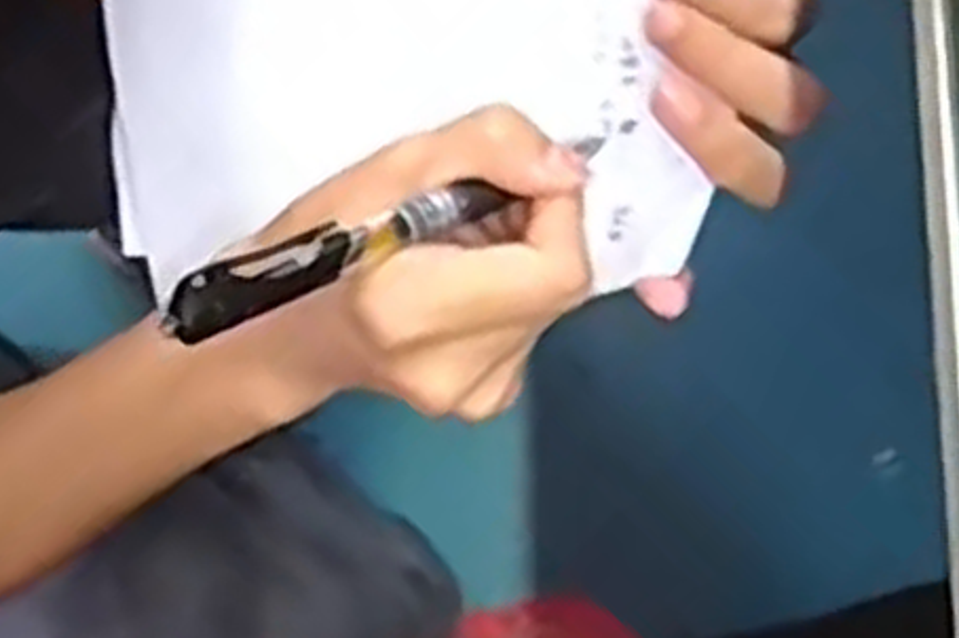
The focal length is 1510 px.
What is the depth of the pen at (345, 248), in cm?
39.5
